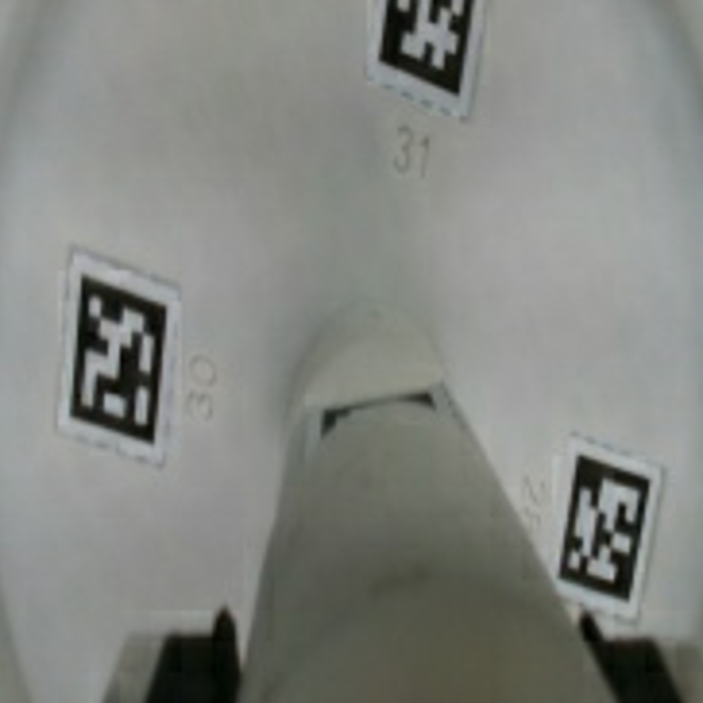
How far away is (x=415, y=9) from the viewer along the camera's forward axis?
14.4cm

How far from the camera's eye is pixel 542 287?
0.153 meters

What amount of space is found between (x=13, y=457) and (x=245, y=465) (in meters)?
0.056

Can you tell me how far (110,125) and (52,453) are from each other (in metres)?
0.048

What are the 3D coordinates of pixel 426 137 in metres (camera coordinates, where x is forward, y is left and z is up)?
(0.148, -0.018, 0.029)

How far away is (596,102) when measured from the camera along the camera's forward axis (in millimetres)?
148

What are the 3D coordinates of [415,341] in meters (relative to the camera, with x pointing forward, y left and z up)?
(0.147, -0.015, 0.001)

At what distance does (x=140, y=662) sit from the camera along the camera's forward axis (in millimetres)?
86

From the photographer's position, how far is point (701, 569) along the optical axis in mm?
164

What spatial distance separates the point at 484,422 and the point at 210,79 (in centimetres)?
8.3

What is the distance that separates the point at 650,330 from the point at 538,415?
0.102ft

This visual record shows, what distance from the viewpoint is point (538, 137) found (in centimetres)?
14.9

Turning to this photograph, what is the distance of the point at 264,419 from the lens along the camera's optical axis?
155mm

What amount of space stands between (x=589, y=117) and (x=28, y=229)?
135 millimetres

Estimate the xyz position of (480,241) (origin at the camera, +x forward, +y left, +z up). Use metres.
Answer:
(0.152, -0.032, 0.016)

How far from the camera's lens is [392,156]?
0.148 meters

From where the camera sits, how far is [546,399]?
0.157 metres

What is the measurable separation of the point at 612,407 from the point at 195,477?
108mm
